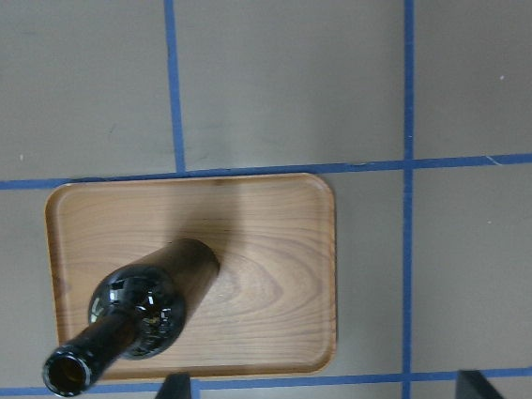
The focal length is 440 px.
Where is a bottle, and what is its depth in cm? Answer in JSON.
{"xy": [141, 304], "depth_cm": 31.1}
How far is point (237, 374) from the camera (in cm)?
50.1
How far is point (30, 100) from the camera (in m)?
0.464
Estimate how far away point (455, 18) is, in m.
0.450
